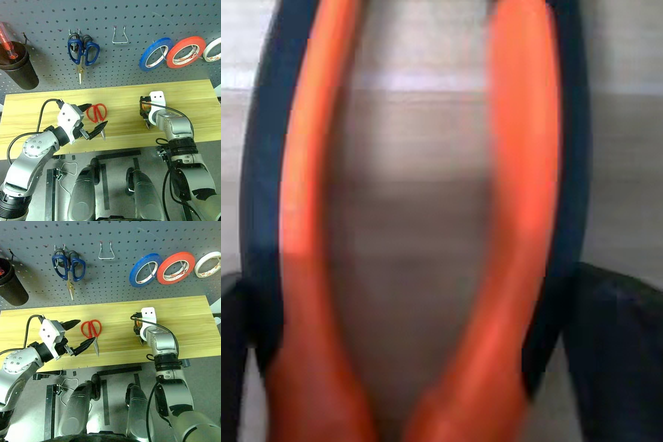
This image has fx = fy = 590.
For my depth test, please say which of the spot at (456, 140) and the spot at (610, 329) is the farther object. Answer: the spot at (456, 140)
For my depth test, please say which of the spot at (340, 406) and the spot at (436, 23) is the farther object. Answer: the spot at (436, 23)
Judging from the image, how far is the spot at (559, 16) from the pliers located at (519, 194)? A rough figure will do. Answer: 29 mm
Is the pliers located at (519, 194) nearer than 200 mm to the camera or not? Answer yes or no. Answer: yes
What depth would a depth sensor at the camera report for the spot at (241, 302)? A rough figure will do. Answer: 86 mm
